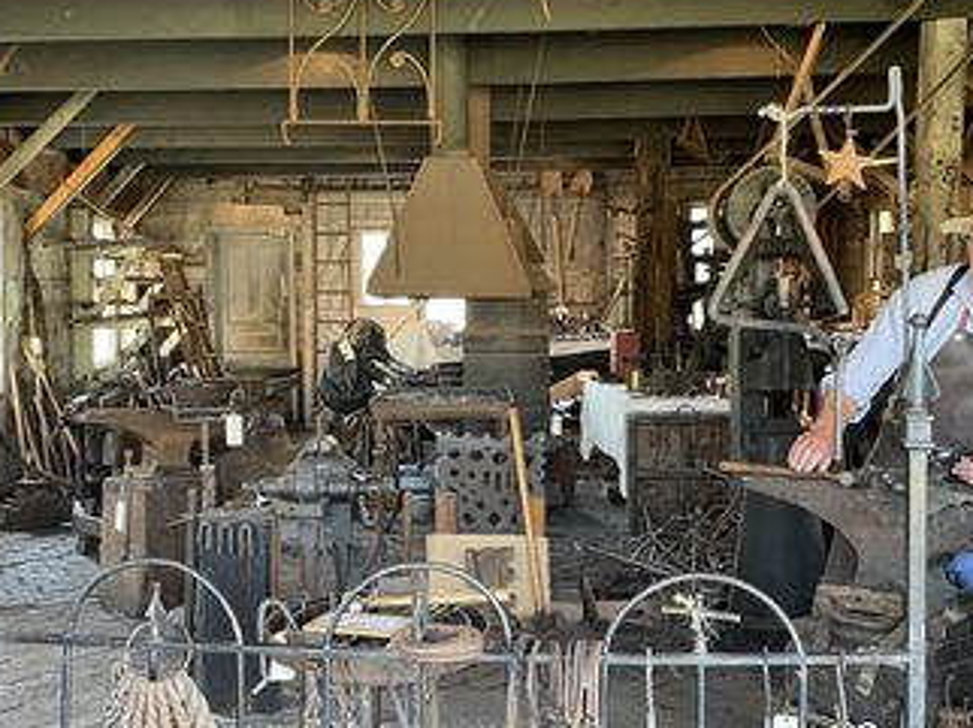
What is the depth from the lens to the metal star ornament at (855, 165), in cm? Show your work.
Opposite edges: (823, 148), (864, 190)
Real span across the view ≈ 17.6 cm
Apparent span = √((864 − 823)² + (190 − 148)²) = 59 px
Focal length ≈ 1270 px
Distance = focal length × real span / apparent span = 1270 × 17.6 / 59 = 378.8 cm
